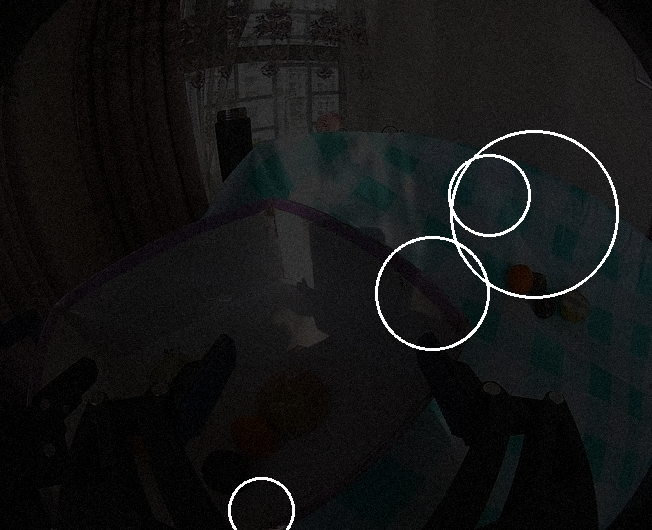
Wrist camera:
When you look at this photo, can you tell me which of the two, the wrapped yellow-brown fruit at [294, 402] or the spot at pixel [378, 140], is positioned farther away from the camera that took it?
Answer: the spot at pixel [378, 140]
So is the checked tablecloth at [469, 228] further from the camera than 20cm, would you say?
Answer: yep
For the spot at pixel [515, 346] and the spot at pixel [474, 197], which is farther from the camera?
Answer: the spot at pixel [474, 197]
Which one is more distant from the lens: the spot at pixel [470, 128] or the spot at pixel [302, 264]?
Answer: the spot at pixel [470, 128]
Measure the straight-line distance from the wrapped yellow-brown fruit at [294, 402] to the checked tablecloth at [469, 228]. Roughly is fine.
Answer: roughly 36cm
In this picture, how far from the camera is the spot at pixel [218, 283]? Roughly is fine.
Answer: roughly 29cm
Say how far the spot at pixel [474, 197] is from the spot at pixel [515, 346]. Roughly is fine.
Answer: roughly 26cm
